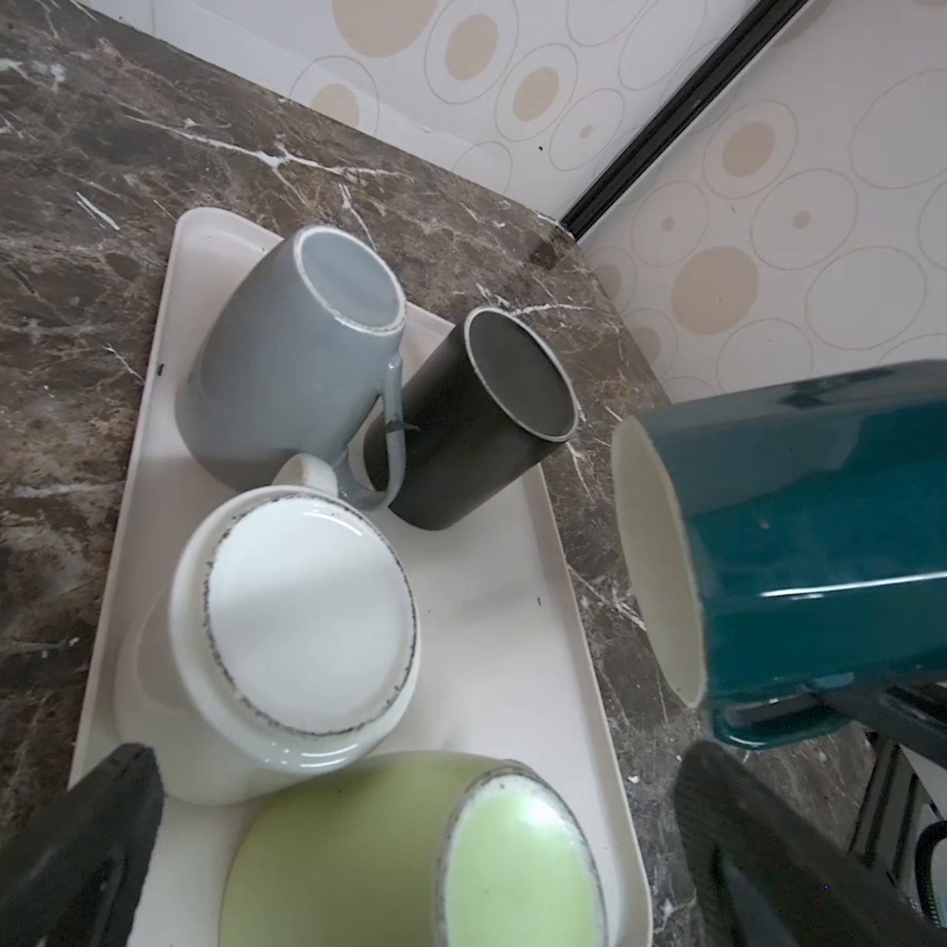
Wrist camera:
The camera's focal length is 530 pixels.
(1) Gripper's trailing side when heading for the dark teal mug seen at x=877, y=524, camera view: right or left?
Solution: left
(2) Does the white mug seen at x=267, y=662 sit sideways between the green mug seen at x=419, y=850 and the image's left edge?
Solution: yes
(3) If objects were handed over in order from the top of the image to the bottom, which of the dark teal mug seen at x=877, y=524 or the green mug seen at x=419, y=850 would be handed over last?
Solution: the green mug
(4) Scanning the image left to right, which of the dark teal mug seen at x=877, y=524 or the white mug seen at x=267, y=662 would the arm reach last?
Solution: the dark teal mug
